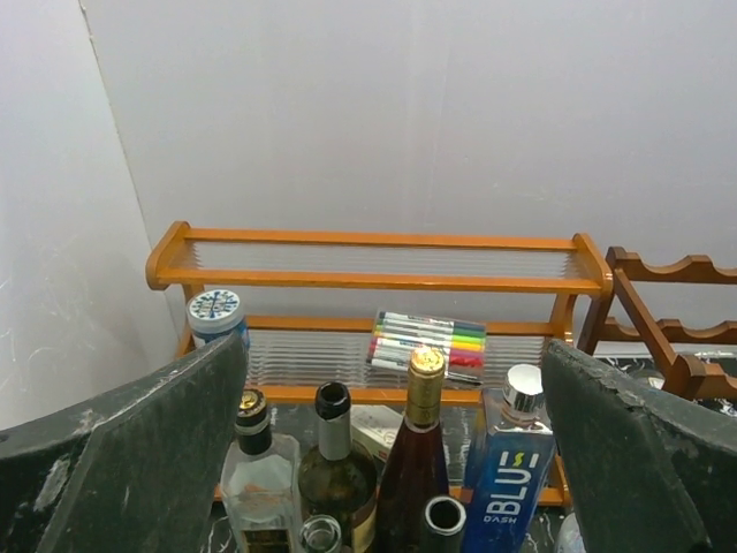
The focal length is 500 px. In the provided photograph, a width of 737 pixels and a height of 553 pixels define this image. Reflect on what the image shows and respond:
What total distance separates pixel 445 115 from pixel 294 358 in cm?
37.1

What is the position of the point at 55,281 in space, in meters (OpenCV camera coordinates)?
(-0.326, 0.006, 0.536)

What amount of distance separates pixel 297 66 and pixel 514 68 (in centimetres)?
27.3

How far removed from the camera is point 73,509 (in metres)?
0.07

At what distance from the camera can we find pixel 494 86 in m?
0.64

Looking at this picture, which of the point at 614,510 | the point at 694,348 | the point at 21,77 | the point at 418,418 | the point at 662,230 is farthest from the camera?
the point at 694,348

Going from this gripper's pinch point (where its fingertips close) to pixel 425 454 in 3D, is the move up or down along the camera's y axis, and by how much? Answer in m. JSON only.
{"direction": "down", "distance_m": 0.136}

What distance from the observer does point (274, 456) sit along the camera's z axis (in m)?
0.45

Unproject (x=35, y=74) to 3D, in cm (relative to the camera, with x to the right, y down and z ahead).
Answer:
(-32.8, -19.9, 50.8)

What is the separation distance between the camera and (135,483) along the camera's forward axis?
0.09 meters

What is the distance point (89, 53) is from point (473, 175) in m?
0.50

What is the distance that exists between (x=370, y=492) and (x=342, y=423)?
0.316 ft

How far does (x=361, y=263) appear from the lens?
1.909 feet

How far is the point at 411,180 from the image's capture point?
0.71 m

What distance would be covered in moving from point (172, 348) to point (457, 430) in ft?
1.55

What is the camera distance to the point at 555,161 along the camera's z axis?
689 mm

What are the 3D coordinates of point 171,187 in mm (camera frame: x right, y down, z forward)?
(-278, -126, 722)

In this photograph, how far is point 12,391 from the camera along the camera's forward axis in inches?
18.64

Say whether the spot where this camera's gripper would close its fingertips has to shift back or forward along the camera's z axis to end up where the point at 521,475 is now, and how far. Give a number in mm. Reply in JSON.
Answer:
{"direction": "forward", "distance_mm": 262}

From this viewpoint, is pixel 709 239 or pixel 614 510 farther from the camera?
pixel 709 239

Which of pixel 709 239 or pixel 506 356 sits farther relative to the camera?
pixel 709 239

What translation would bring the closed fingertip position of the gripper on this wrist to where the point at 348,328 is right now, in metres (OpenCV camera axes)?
(-0.032, 0.050, 0.511)

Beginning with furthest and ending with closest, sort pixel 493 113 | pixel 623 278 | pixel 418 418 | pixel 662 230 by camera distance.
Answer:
pixel 662 230, pixel 493 113, pixel 623 278, pixel 418 418

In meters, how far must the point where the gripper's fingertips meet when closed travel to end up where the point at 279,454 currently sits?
0.35

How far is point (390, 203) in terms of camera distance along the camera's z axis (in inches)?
28.70

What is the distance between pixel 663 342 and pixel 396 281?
293 millimetres

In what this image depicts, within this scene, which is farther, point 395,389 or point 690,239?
point 690,239
